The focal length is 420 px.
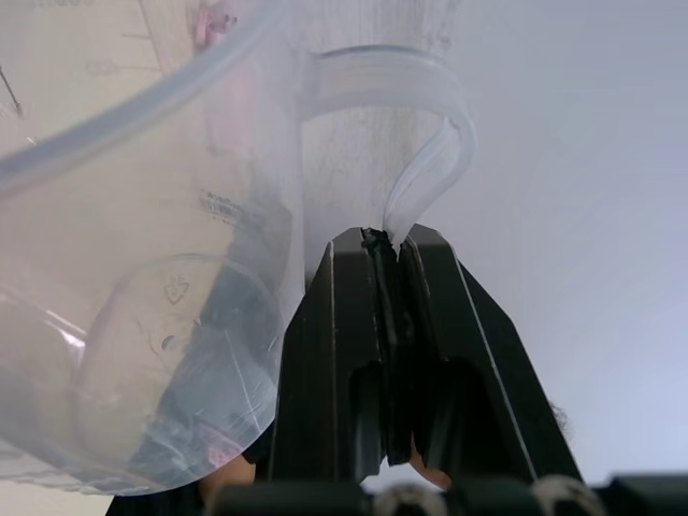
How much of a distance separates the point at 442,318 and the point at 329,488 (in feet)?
0.090

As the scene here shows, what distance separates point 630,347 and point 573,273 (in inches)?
9.06

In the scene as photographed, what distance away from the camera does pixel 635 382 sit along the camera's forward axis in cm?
93.8

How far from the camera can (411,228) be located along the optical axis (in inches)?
3.04

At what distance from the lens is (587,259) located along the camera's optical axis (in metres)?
0.814

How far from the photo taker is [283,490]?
53 millimetres

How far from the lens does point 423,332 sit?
0.063m

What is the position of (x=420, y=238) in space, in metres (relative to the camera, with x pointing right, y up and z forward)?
(0.013, 0.003, 0.074)

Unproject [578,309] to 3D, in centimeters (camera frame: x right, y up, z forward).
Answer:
(47.7, -11.2, 85.4)

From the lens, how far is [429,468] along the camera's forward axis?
0.068m

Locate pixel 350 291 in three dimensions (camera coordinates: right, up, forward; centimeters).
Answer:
(0.1, -0.6, 6.6)

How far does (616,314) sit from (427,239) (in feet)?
3.118

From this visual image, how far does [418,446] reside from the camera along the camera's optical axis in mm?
67

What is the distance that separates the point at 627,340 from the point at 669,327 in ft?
0.260

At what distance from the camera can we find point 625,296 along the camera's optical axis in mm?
830

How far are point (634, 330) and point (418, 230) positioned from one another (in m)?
0.993

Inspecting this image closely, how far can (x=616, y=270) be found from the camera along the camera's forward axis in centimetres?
81.3

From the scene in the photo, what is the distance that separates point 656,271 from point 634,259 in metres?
0.049
